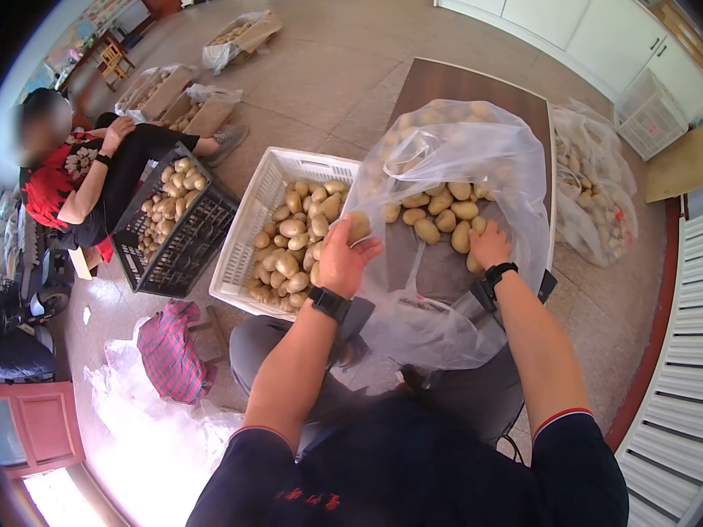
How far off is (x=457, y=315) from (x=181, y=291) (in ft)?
3.29

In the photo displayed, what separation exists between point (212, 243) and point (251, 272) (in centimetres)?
25.9

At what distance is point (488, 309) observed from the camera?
0.47 metres

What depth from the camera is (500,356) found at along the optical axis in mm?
441

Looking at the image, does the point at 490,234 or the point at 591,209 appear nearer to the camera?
the point at 490,234

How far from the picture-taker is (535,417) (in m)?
0.25

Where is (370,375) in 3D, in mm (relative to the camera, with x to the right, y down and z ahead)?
(62, 373, 851)

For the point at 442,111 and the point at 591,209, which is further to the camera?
the point at 591,209

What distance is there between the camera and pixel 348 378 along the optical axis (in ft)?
2.87

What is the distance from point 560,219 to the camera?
30.95 inches

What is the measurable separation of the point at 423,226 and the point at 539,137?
0.58 metres

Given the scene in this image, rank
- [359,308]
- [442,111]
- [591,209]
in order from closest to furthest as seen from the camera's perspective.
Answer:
[359,308] < [442,111] < [591,209]

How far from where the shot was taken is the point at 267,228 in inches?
34.06

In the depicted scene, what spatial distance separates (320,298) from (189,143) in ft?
3.04

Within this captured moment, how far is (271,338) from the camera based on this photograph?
17.23 inches

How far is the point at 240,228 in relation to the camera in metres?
0.73

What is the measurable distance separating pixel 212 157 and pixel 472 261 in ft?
3.62

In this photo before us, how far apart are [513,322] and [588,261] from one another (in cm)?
83.0

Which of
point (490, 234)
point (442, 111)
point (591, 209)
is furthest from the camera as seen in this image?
point (591, 209)

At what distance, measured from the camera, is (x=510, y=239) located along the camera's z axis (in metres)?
0.56

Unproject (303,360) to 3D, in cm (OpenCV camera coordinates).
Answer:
(-7.1, 14.0, 37.1)

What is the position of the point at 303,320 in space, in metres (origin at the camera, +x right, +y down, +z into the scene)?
(-0.073, 0.086, 0.400)
